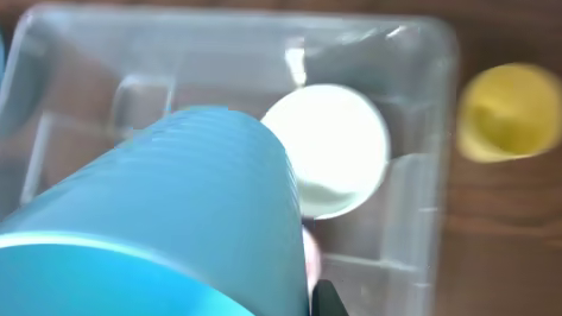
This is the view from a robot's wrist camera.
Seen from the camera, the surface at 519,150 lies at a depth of 12.0 in.
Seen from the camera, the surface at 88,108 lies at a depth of 19.7 in.
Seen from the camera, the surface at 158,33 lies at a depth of 13.9 in.
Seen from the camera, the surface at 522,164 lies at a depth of 14.3 in.
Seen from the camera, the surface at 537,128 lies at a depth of 11.9 in.
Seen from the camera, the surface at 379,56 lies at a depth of 13.4 in.
